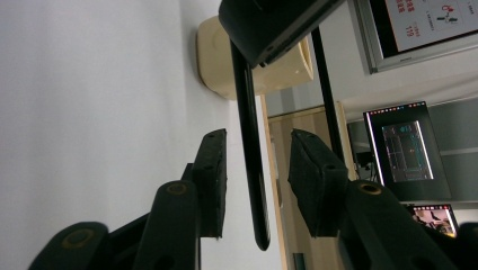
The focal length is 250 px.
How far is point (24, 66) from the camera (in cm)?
11.8
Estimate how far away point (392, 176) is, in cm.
154.1
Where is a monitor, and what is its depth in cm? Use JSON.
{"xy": [404, 146], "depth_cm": 154.9}
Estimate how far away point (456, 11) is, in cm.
129.3
